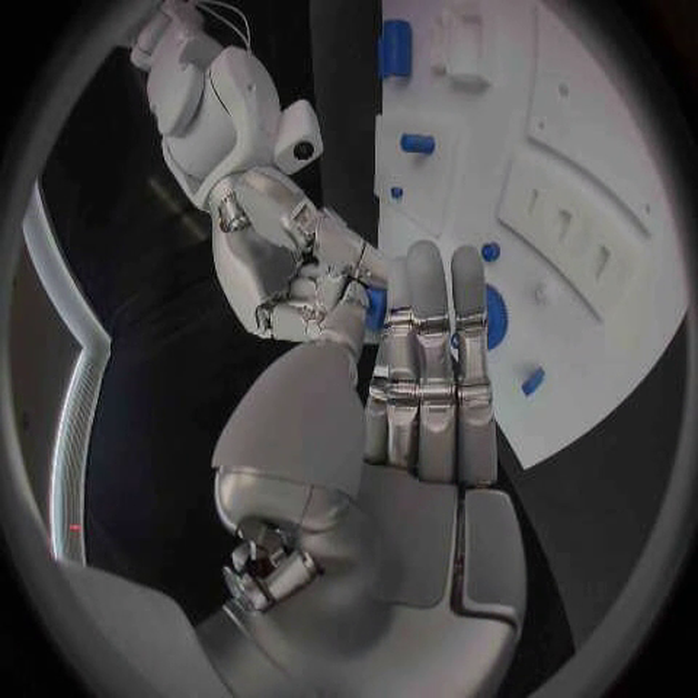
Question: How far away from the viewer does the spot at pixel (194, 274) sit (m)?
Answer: The z-distance from the camera to the spot at pixel (194, 274) is 1.078 m.

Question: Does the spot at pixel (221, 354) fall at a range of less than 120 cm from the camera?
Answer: yep

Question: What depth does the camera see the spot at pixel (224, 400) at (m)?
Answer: The camera sees the spot at pixel (224, 400) at a depth of 0.642 m.

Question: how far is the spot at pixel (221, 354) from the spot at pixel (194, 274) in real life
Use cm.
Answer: Straight-line distance, the spot at pixel (194, 274) to the spot at pixel (221, 354): 75.4 cm.

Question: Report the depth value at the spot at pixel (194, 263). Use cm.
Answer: The range from the camera to the spot at pixel (194, 263) is 105.4 cm.

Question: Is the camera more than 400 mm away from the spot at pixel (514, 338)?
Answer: nope

